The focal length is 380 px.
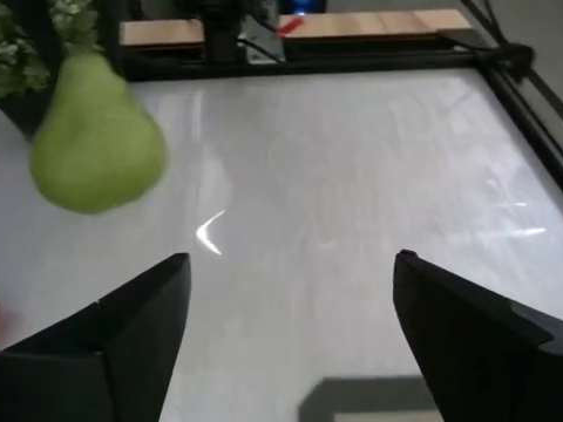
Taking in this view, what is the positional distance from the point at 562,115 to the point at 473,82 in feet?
5.135

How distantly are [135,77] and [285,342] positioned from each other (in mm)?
435

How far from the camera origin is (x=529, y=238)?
0.374 m

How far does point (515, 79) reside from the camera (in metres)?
0.534

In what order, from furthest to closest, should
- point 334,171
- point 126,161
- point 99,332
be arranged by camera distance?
point 334,171
point 126,161
point 99,332

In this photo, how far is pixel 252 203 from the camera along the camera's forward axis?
0.399m

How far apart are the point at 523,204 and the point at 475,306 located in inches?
15.33

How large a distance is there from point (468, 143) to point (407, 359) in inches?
11.08

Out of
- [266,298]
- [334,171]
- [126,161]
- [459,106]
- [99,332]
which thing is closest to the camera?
[99,332]

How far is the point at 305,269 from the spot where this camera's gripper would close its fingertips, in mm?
244

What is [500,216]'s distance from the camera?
39.2 centimetres

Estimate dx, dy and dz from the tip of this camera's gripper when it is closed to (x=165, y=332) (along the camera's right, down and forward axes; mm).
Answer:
(-31, 9, -27)

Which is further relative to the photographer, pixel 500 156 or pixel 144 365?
pixel 500 156

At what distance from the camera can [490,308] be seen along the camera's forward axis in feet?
0.243

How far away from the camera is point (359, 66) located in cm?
55.0

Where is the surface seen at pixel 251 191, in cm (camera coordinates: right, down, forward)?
(-3.3, -2.1, 40.9)

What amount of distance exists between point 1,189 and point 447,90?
1.871ft

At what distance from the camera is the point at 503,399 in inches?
2.65

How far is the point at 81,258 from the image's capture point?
35.3 cm

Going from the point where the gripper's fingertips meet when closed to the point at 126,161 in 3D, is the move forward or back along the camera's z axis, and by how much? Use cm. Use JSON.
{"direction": "forward", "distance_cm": 11.0}

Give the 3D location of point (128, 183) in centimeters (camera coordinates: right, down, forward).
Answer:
(-9.2, -1.7, 22.4)

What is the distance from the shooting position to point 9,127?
0.477m

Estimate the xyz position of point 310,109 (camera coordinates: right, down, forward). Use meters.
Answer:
(0.037, -0.132, 0.500)

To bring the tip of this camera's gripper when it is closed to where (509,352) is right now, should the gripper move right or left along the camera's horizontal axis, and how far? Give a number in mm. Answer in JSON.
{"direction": "right", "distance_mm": 33}

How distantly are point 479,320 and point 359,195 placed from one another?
34.0cm

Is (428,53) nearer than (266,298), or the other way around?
(266,298)

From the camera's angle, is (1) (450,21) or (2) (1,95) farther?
(1) (450,21)
